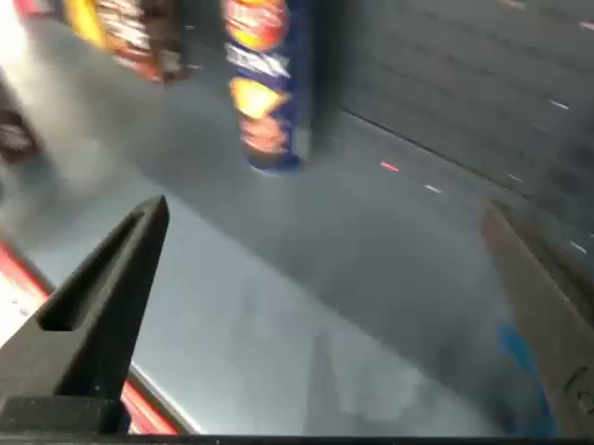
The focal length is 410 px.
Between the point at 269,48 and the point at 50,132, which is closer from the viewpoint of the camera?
the point at 269,48

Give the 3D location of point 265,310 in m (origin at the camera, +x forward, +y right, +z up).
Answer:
(0.341, -0.027, -0.075)

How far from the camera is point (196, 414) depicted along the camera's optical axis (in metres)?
0.288

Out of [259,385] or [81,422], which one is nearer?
[81,422]

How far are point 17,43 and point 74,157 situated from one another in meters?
0.266

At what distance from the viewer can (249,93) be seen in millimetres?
359

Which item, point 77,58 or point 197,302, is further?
point 77,58

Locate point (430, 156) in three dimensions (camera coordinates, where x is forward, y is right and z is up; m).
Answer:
(0.387, 0.129, 0.064)

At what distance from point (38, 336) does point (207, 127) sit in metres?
0.434

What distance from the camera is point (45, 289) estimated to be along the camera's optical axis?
1.138 feet

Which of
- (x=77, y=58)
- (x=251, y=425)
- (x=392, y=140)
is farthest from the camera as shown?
(x=77, y=58)

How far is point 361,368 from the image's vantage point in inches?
12.27

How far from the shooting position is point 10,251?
373mm

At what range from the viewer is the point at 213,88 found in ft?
1.716

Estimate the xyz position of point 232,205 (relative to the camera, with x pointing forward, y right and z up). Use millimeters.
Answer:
(412, -66, 17)

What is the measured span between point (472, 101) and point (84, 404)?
344 mm

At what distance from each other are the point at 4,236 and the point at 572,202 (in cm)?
51.6

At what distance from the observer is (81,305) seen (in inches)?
3.39

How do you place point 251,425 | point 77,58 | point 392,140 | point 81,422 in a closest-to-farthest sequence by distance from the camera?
point 81,422
point 251,425
point 392,140
point 77,58

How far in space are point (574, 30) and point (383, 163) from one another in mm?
203

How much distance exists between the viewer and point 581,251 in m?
0.349

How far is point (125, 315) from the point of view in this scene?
93 millimetres

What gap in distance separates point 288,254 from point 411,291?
115 millimetres
